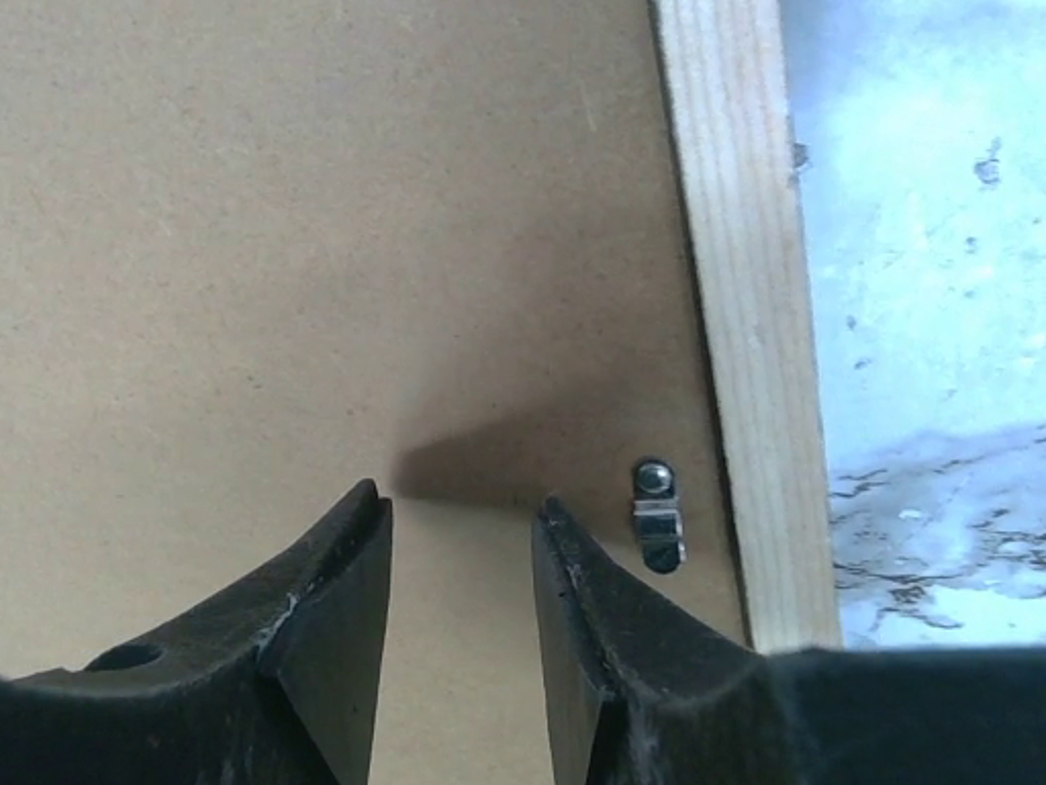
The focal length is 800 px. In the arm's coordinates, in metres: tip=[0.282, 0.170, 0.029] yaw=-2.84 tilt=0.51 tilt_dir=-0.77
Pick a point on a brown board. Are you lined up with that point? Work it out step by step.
Brown board: at (231, 219)
Where the gripper would land: (470, 499)
Gap right in the picture ≈ -0.041 m
Gap up in the picture ≈ 0.053 m
Picture right, in the arm's axes = (cos(yaw), sin(yaw)) = (cos(-2.84), sin(-2.84)) = (-0.955, -0.297)
Picture up, in the arm's axes = (-sin(yaw), cos(yaw)) = (0.297, -0.955)
Move = gap right × picture right + gap up × picture up = -0.041 × (-0.955, -0.297) + 0.053 × (0.297, -0.955) = (0.055, -0.038) m
Goal = tip + move = (0.282, 0.170) + (0.055, -0.038) = (0.337, 0.132) m
Length of the move = √(0.055² + (-0.038)²) = 0.067 m
Lined up (within 0.02 m)? 0.067 ≥ 0.02, so no
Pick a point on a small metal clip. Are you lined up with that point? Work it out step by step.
Small metal clip: at (658, 526)
Where the gripper would land: (470, 499)
Gap right in the picture ≈ 0.037 m
Gap up in the picture ≈ 0.000 m
Picture right, in the arm's axes = (cos(yaw), sin(yaw)) = (cos(-2.84), sin(-2.84)) = (-0.955, -0.297)
Picture up, in the arm's axes = (-sin(yaw), cos(yaw)) = (0.297, -0.955)
Move = gap right × picture right + gap up × picture up = 0.037 × (-0.955, -0.297) + 0.000 × (0.297, -0.955) = (-0.035, -0.011) m
Goal = tip + move = (0.282, 0.170) + (-0.035, -0.011) = (0.247, 0.159) m
Length of the move = √((-0.035)² + (-0.011)²) = 0.037 m
Lined up (within 0.02 m)? 0.037 ≥ 0.02, so no
